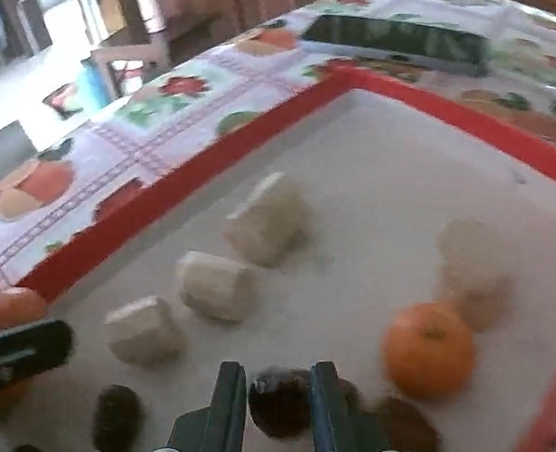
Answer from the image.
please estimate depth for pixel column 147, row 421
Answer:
158mm
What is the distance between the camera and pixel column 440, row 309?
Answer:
149mm
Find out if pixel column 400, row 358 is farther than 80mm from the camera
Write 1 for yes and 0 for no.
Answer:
1
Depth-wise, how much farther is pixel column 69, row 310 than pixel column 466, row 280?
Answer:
43mm
